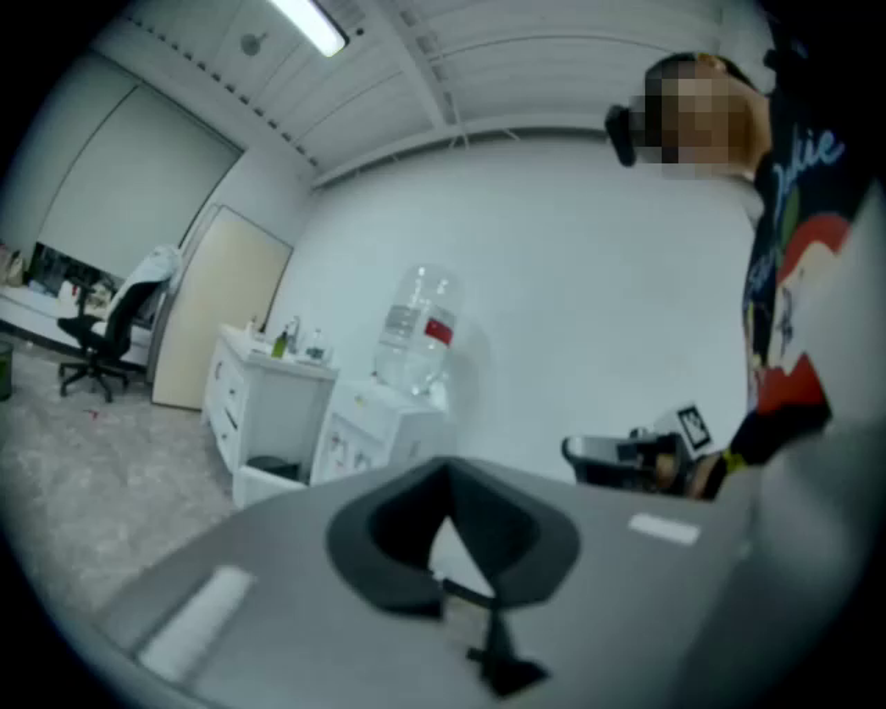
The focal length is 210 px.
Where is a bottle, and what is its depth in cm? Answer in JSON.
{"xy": [420, 323], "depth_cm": 64.7}
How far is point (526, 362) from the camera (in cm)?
76.3
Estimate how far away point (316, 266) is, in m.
1.526
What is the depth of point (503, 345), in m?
0.812
